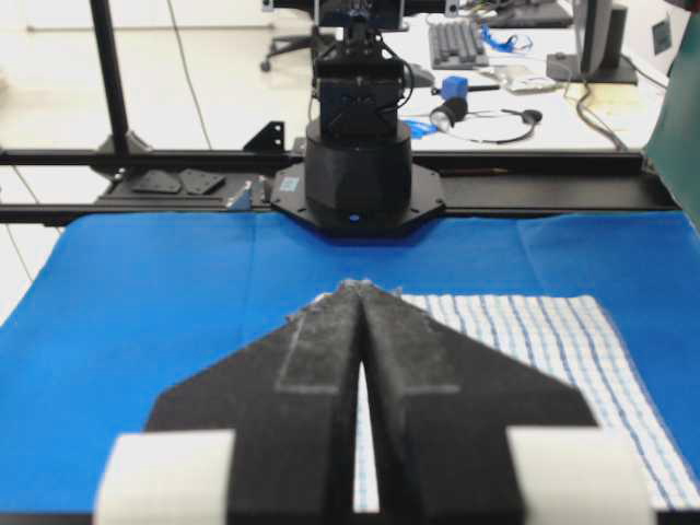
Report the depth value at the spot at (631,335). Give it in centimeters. 61.3 cm.
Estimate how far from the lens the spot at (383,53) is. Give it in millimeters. 735 mm.
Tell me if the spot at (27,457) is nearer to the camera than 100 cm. Yep.
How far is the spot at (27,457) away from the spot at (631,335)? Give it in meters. 0.489 m.
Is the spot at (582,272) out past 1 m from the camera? Nope.
